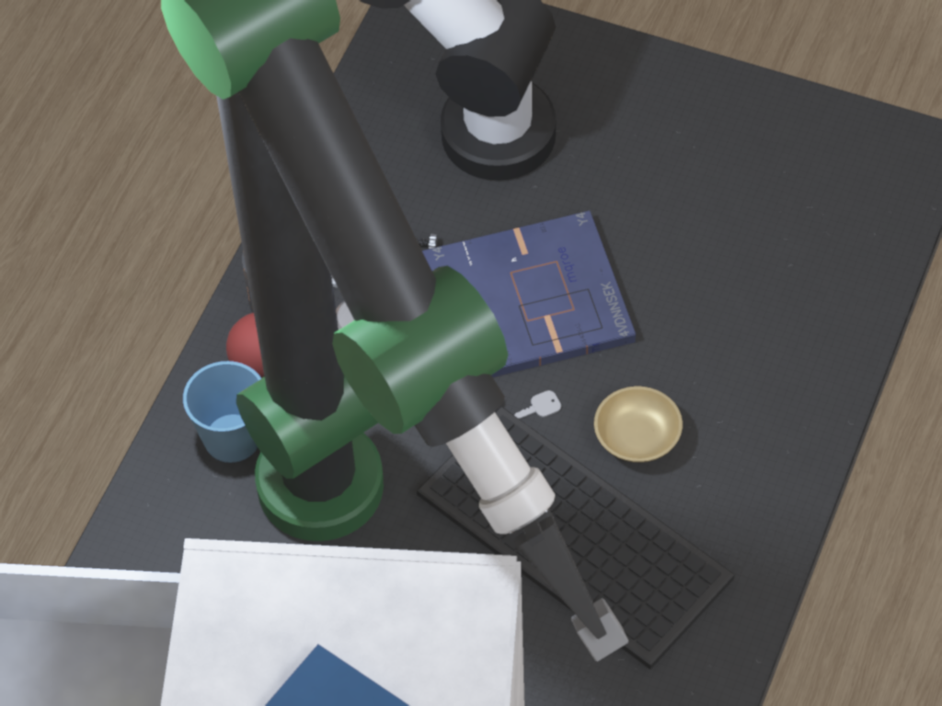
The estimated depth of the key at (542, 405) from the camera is 9.4 ft.
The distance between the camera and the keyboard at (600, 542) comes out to 9.0 ft.
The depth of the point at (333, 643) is 7.2 ft.
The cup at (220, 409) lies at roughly 9.3 ft from the camera.
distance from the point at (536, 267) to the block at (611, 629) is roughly 2.3 ft
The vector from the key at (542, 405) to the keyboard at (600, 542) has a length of 0.6 ft.
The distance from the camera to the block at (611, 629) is 7.5 ft.
